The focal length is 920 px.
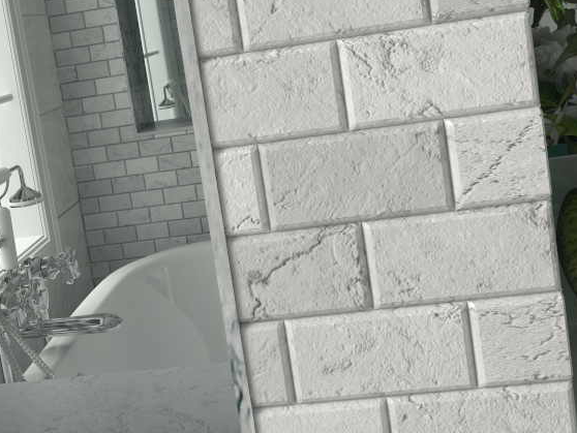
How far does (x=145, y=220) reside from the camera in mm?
870

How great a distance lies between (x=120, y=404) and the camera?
3.00 feet

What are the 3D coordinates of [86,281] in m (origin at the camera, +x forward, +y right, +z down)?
(0.89, -0.20, 0.06)

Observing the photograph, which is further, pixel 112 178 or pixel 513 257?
pixel 112 178

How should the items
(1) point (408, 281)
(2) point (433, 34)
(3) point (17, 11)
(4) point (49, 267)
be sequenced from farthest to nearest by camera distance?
(4) point (49, 267) > (3) point (17, 11) > (1) point (408, 281) > (2) point (433, 34)

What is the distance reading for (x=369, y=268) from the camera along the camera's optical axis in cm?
69

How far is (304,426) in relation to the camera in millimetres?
712

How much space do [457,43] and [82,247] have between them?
42 cm

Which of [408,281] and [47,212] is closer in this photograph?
[408,281]

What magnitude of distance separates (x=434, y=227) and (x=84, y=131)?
357 millimetres

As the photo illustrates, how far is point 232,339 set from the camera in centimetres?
70

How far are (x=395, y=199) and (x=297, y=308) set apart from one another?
109 mm

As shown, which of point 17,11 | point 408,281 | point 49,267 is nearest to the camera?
point 408,281

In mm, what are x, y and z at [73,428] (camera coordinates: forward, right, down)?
(922, -214, 211)

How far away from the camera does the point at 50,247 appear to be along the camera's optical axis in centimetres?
88

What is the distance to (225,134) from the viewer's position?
0.66m

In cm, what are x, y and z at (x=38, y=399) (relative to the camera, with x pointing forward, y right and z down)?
(92, -25, 18)

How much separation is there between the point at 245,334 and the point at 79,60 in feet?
1.04

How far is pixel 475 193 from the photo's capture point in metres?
0.67

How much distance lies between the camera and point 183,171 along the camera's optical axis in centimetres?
86

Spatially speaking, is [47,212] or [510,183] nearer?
[510,183]

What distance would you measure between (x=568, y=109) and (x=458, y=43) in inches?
24.0

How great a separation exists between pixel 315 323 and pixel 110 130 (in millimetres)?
292
